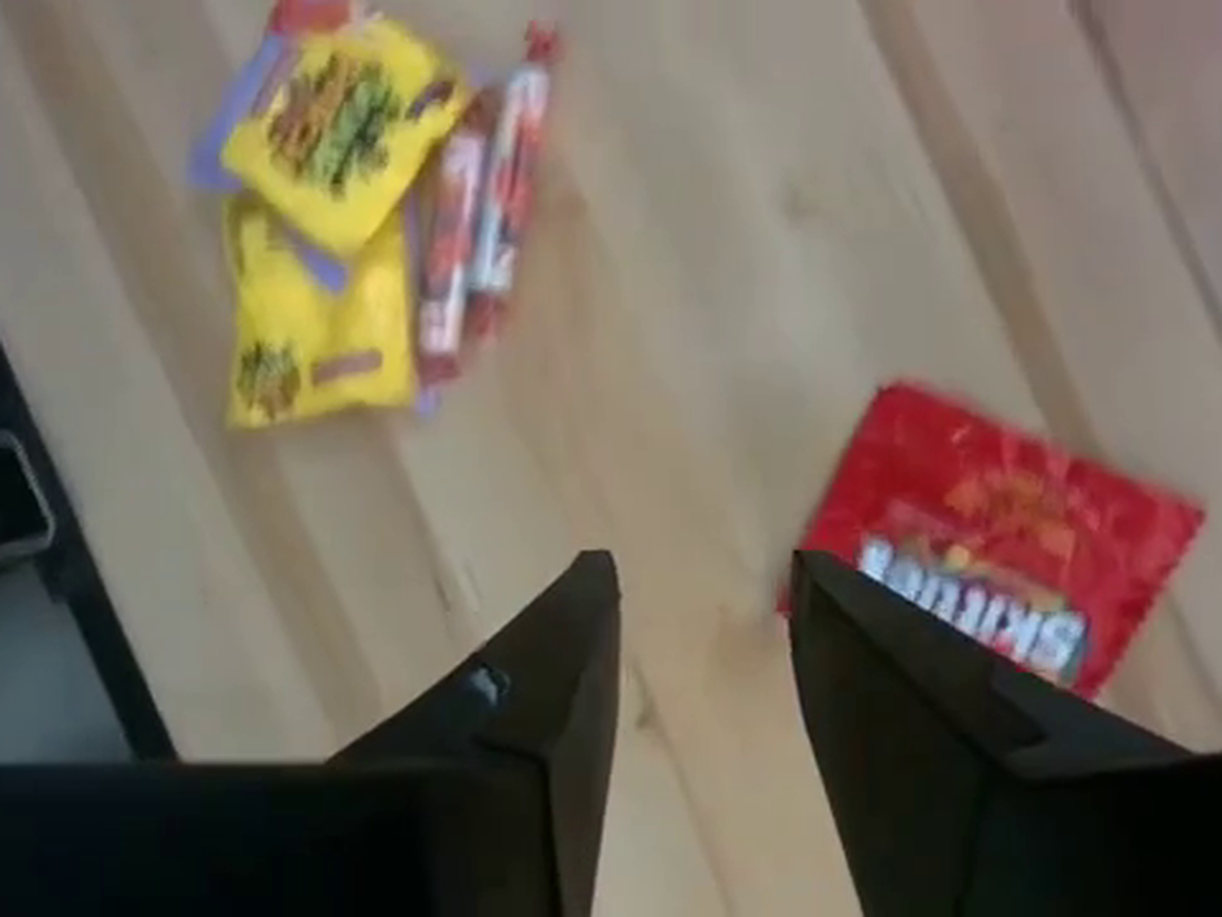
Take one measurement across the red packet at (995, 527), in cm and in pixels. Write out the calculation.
True size ≈ 8.4 cm
Endpoints: (842, 451), (1150, 605)
Size in pixels = √((1150 − 842)² + (605 − 451)²) = 344 px
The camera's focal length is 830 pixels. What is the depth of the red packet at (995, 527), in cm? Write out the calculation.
Depth = focal length × true size ÷ size in pixels = 830 × 8.4 ÷ 344 = 20.3 cm
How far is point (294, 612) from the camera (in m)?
0.28
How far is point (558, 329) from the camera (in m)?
0.24
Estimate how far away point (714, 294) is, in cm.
23.1
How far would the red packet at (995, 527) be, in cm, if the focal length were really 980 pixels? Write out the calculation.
Depth = focal length × true size ÷ size in pixels = 980 × 8.4 ÷ 344 = 23.9 cm
